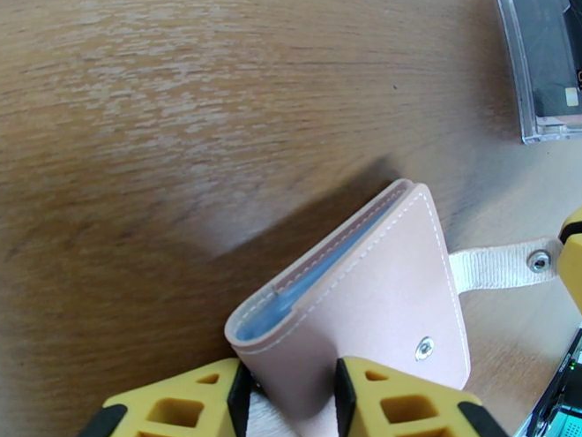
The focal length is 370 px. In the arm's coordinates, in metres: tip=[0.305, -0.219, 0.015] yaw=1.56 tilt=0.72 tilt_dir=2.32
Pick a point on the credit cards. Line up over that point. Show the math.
Credit cards: at (578, 56)
Where the gripper would land: (307, 365)
Offset right in the image ≈ 0.166 m
Offset up in the image ≈ 0.121 m
Image right, in the arm's axes = (cos(yaw), sin(yaw)) = (cos(1.56), sin(1.56)) = (0.011, 1.000)
Image up, in the arm's axes = (-sin(yaw), cos(yaw)) = (-1.000, 0.011)
Move = offset right × image right + offset up × image up = 0.166 × (0.011, 1.000) + 0.121 × (-1.000, 0.011) = (-0.119, 0.167) m
New position = tip + move = (0.305, -0.219) + (-0.119, 0.167) = (0.186, -0.052) m
Distance to move = √((-0.119)² + 0.167²) = 0.205 m
Already lined up (within 0.02 m)? 0.205 ≥ 0.02, so no
